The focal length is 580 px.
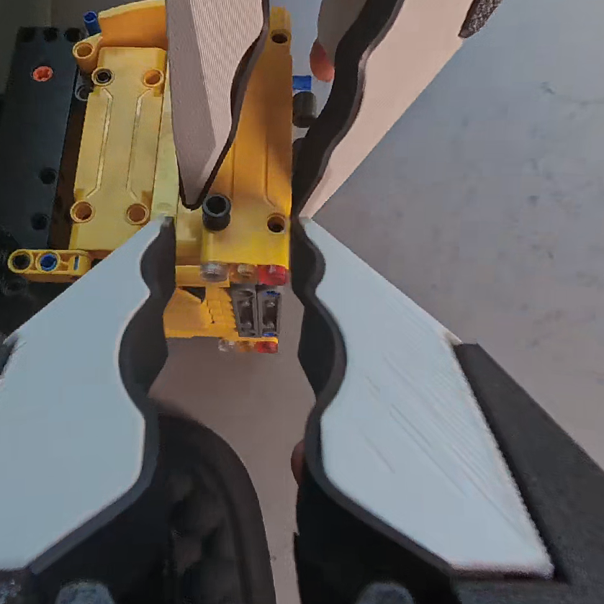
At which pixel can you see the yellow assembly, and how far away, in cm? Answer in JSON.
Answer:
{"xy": [244, 233], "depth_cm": 15.3}

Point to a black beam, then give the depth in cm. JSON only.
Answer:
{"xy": [31, 135], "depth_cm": 17.4}

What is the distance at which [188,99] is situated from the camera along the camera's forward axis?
0.135m

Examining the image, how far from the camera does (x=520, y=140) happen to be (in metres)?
0.274

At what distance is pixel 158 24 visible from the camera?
0.604 feet

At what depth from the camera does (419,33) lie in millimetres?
139

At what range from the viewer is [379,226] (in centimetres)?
26.2

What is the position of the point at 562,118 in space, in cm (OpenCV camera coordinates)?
(11.7, -8.5, 27.7)

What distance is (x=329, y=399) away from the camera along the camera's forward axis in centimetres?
8.8

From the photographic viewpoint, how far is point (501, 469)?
0.078m

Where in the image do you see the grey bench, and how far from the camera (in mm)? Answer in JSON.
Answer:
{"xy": [559, 173], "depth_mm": 272}

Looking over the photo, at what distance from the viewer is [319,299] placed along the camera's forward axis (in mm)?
106

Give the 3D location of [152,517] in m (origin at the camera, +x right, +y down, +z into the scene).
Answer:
(-0.019, 0.027, 0.072)
